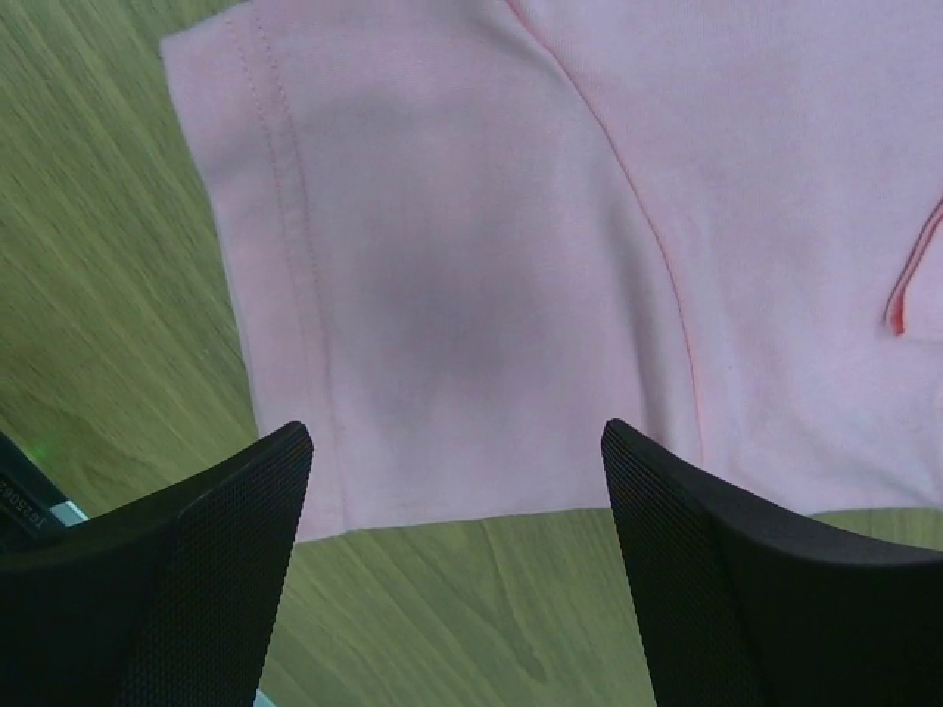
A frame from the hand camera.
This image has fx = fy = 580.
Does the hand's line of travel pass the pink t-shirt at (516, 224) at a distance of 5 centimetres or less? -> yes
Give the along-axis distance from the fingertip plane to the pink t-shirt. In centimetres, please. -> That'd be 5.5 centimetres.
